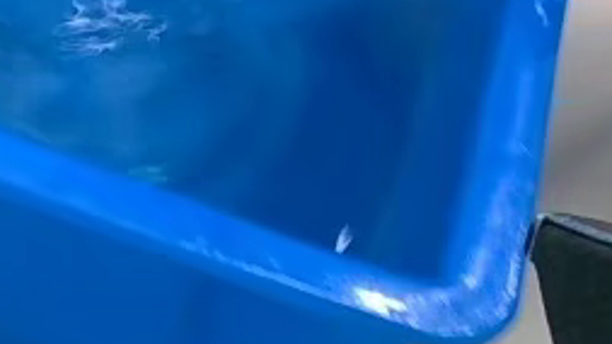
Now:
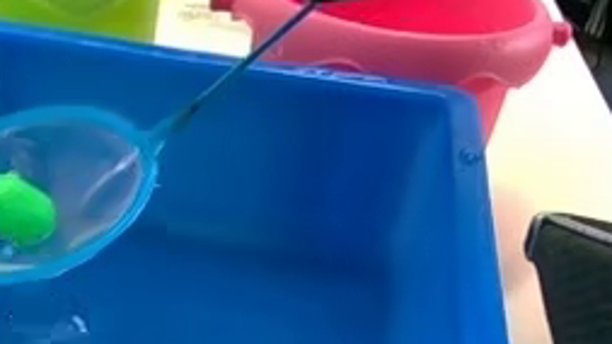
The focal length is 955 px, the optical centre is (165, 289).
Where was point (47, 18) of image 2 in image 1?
out of view
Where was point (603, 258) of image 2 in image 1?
on the gripper
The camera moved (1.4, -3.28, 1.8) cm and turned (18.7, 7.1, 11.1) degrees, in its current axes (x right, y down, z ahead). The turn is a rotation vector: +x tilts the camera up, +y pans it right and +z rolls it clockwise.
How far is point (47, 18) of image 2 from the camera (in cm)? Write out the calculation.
Same point in image 1: out of view, so can't triangulate
Depth ≈ 34.1 cm
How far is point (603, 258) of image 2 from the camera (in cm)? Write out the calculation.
Same point in image 1: it moves with the camera, so can't triangulate
Depth ≈ 8.4 cm
